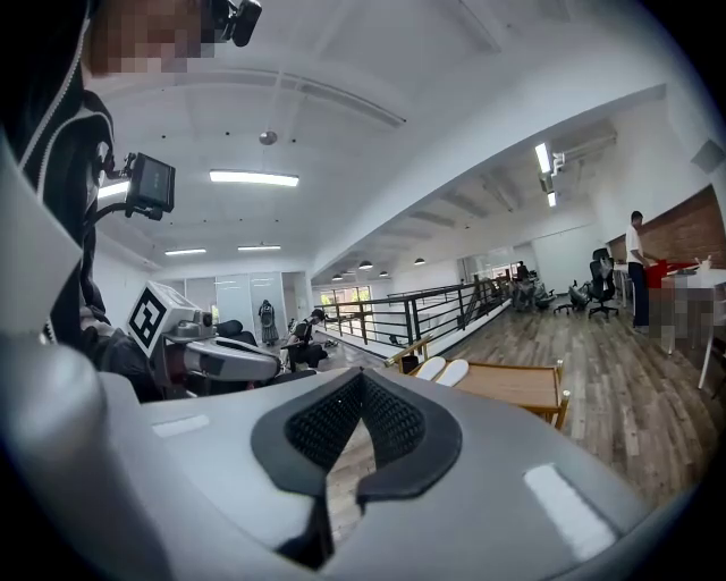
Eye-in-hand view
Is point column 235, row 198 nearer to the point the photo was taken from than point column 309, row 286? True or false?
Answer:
True
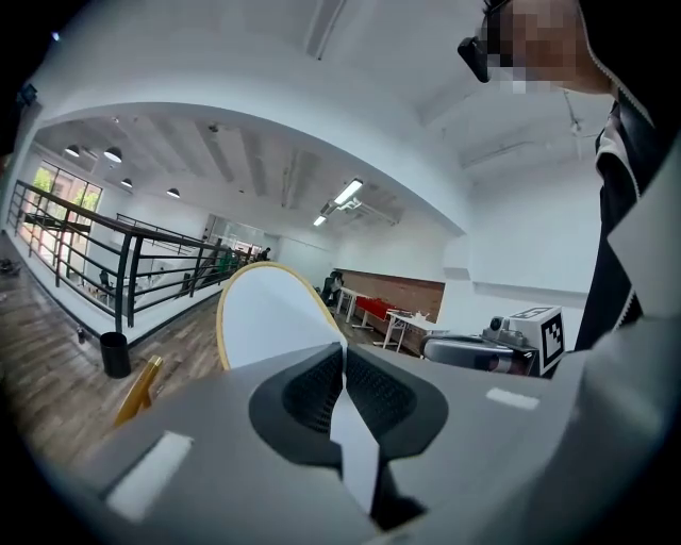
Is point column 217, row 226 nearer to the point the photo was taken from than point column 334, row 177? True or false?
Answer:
False
